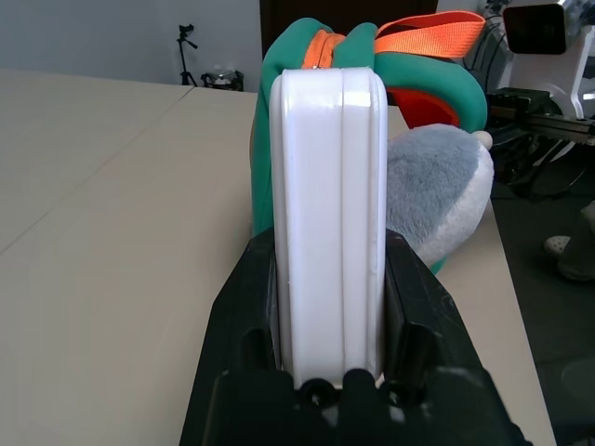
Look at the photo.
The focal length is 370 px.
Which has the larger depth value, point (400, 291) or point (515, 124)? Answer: Point (515, 124).
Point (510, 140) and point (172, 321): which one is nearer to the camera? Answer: Point (510, 140).
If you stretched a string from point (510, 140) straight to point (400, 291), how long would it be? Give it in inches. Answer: 9.3in.
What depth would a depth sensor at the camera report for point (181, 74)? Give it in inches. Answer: 95.9in.
